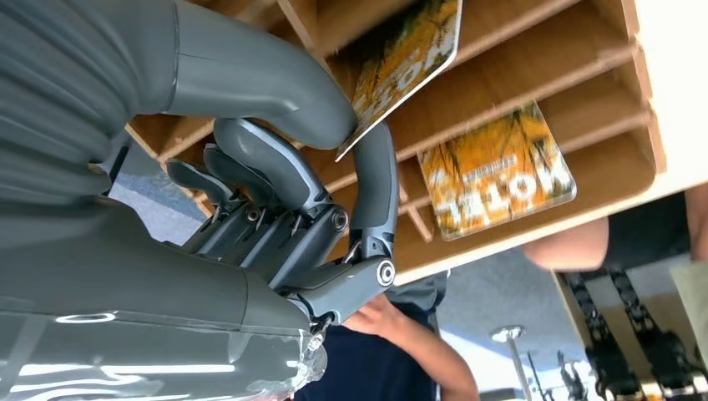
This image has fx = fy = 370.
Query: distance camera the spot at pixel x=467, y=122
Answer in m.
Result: Depth: 0.145 m.
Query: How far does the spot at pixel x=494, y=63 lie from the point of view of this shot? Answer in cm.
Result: The spot at pixel x=494, y=63 sits about 15.0 cm away.
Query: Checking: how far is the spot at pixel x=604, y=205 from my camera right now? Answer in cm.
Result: It's 15.1 cm away.
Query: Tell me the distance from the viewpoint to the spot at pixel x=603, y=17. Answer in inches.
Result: Estimated at 5.2 in.
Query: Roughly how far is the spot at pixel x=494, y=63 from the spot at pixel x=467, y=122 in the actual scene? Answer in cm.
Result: 2.8 cm
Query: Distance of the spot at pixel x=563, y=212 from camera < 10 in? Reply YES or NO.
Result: YES
